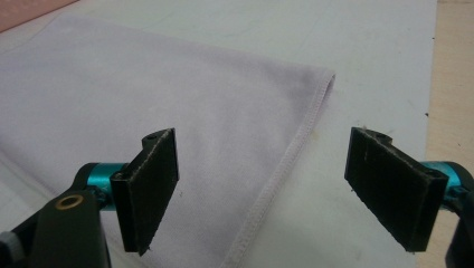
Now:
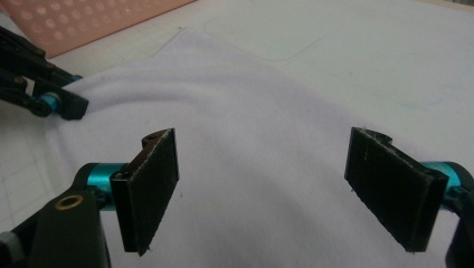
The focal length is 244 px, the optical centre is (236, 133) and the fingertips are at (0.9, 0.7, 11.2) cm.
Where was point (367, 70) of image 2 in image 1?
[205, 22]
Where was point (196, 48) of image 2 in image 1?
[74, 25]
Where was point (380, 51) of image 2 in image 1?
[216, 10]
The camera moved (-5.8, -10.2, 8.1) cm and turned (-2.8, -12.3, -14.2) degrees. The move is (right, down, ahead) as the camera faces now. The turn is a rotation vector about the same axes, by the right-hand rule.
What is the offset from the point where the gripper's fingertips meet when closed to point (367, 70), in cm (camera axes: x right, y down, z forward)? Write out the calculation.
In image 1: (205, 22)
Lens distortion: small
Without the rotation = (205, 22) rotated by (2.8, 12.3, 14.2) degrees = (288, 9)
Parallax in x = 288 - 367 = -79 px
Pixels from centre = 288 - 236 = 52 px
Depth = (focal length * move right - pixels from centre * move ahead) / parallax = (244 * (-5.8) - 52 * 8.1) / (-79) = (-1415.2 - 421.2) / (-79) = -1836.4 / (-79) = 23.2 cm
Right of the camera = (x - centre x) * depth / focal length = (367 - 236) * 23.2 / 244 = 12.5 cm
Down from the camera = (y - centre y) * depth / focal length = (70 - 133) * 23.2 / 244 = -6.0 cm
From the fingertips = (right, down, depth) - fingertips = (12.5, -6.0, 23.2) - (0.9, 0.7, 11.2) = (11.6, -6.7, 12.0) cm
Is that point where the fingertips would close? no
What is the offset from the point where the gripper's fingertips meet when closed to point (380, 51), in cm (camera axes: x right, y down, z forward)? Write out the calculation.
In image 1: (216, 10)
Lens distortion: small
Without the rotation = (216, 10) rotated by (2.8, 12.3, 14.2) degrees = (302, -2)
Parallax in x = 302 - 380 = -78 px
Pixels from centre = 302 - 236 = 66 px
Depth = (focal length * move right - pixels from centre * move ahead) / parallax = (244 * (-5.8) - 66 * 8.1) / (-78) = (-1415.2 - 534.6) / (-78) = -1949.8 / (-78) = 25.0 cm
Right of the camera ≈ 14.9 cm
Down from the camera ≈ -8.5 cm
From the fingertips = (right, down, depth) - fingertips = (14.9, -8.5, 25.0) - (0.9, 0.7, 11.2) = (14.0, -9.2, 13.8) cm
Is that point where the fingertips would close? no
